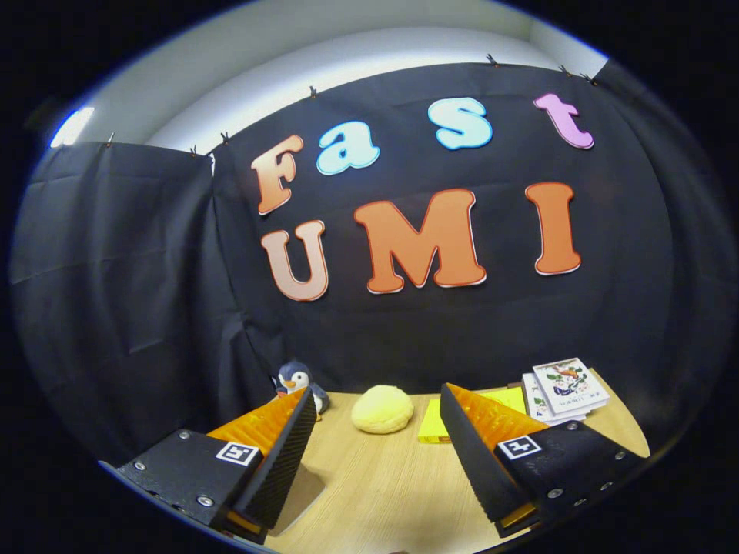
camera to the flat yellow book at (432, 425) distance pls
20.4 in
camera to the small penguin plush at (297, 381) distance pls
26.7 in
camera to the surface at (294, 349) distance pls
42.0 in
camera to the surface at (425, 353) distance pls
30.8 in
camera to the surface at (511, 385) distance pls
24.0 in
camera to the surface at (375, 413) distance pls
21.6 in
